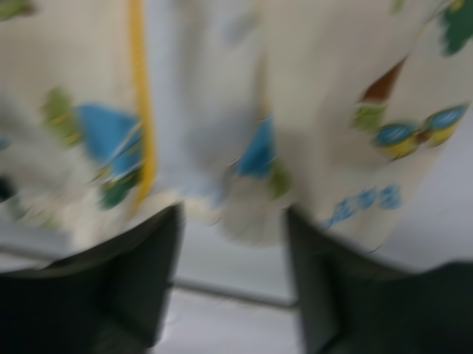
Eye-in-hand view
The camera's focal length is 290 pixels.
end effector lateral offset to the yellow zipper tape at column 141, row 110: Left by 4.8 cm.
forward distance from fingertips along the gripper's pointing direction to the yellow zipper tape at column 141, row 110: 4.3 cm.
